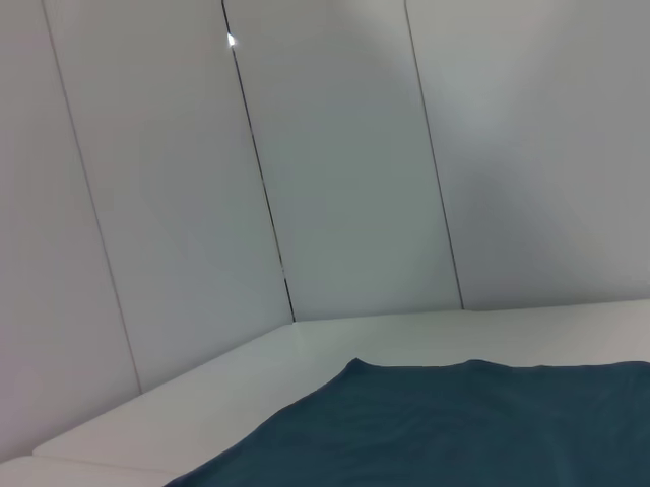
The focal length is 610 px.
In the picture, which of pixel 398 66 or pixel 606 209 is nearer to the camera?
pixel 606 209

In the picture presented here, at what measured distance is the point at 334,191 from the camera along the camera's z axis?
1178 mm

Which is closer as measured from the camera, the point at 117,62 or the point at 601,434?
the point at 601,434

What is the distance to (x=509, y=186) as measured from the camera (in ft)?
3.21

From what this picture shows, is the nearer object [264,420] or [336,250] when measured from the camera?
[264,420]

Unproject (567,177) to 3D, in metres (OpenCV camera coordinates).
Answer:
(0.353, -0.103, 0.926)

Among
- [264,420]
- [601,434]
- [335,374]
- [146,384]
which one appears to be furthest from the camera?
[146,384]

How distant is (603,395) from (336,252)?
67.0cm

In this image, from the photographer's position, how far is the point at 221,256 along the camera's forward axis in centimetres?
117.8

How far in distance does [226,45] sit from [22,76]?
1.440ft

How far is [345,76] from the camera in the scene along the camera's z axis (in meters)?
1.10

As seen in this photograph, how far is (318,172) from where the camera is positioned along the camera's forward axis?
1.19m

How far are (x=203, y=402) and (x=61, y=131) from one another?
1.513 feet

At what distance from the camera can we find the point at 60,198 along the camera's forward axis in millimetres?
931

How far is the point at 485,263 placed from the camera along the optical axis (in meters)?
1.03

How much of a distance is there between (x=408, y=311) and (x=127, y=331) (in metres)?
0.50

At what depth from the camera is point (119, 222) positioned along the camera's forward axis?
100.6 cm

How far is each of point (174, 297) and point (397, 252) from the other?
40.7 centimetres

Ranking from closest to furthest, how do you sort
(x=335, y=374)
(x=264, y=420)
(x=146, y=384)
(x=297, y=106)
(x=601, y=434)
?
(x=601, y=434)
(x=264, y=420)
(x=335, y=374)
(x=146, y=384)
(x=297, y=106)

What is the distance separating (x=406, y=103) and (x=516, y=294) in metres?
0.37

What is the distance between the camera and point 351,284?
120.8 cm

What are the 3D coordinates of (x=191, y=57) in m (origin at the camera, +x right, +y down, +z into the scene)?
(-0.260, -0.353, 1.157)

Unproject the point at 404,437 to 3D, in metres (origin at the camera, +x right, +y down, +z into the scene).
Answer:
(0.072, 0.188, 0.606)
